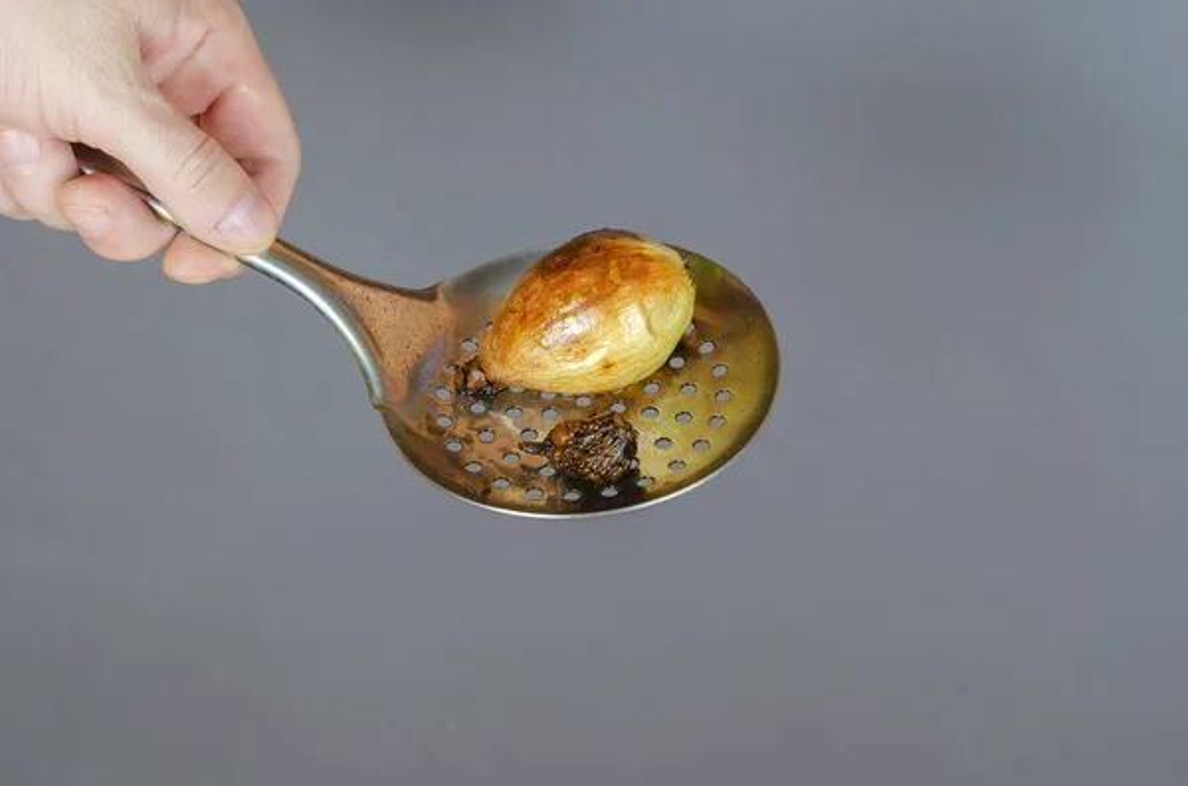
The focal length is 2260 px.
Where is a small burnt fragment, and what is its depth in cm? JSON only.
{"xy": [591, 448], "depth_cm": 59.5}
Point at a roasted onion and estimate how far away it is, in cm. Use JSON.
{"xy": [591, 315], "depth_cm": 60.5}
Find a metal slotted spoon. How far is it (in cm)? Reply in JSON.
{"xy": [509, 420], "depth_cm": 61.6}
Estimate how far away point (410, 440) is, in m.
0.605
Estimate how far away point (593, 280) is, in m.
0.609
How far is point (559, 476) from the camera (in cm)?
59.9
